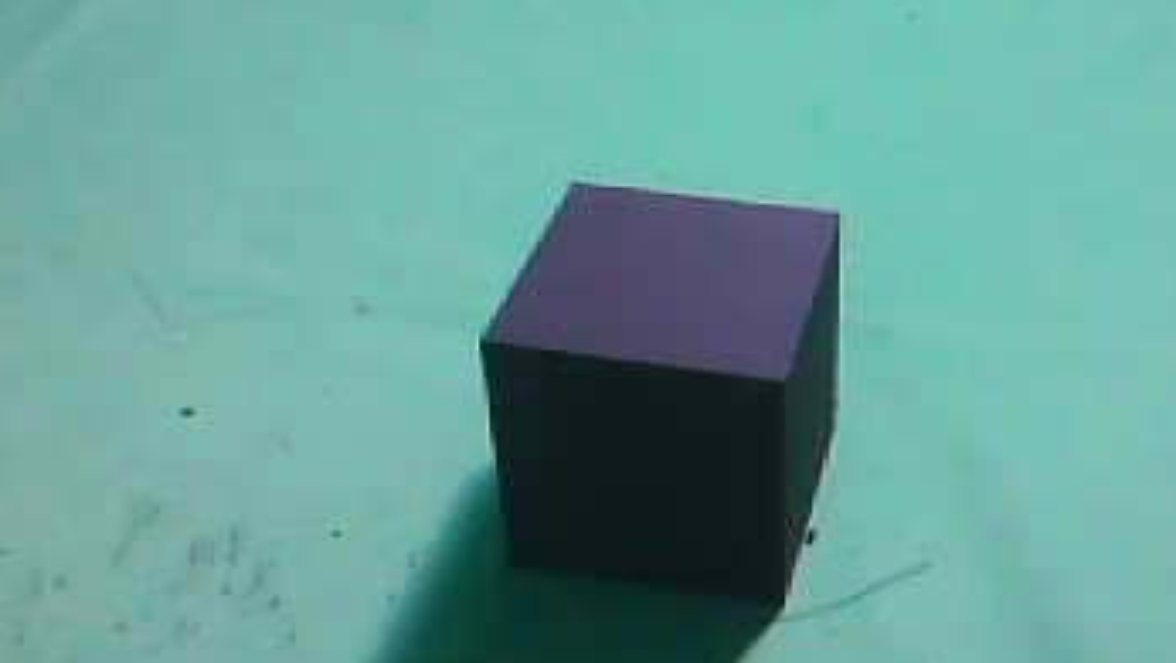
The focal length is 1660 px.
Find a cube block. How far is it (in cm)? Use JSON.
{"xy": [661, 345], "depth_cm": 28.6}
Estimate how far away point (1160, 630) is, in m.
0.307
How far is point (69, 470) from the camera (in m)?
0.340
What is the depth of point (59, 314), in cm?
38.3
